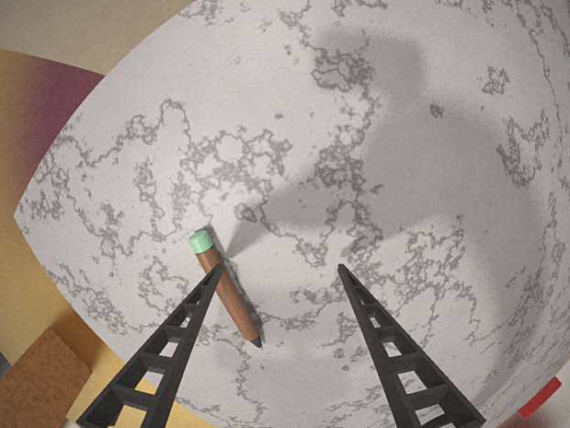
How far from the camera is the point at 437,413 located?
26.4 cm

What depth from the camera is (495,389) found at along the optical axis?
0.273 m

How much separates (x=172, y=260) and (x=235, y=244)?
5.0 cm

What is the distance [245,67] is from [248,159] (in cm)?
5.7

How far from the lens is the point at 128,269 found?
167 millimetres

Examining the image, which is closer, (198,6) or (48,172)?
(198,6)

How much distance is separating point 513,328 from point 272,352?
32.5 centimetres

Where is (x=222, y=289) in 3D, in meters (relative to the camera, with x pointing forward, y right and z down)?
(0.157, -0.042, 0.050)

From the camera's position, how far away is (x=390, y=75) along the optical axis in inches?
5.30

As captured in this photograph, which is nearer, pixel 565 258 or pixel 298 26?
pixel 298 26

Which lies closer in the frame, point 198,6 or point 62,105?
point 198,6

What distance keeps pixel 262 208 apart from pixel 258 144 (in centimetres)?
4.0

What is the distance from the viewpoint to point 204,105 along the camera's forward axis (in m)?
0.137

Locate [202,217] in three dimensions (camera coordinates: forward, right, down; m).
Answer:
(0.157, -0.054, 0.002)

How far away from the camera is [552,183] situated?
0.159 metres

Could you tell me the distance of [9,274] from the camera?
42.28 inches

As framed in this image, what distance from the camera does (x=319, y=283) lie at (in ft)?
0.571
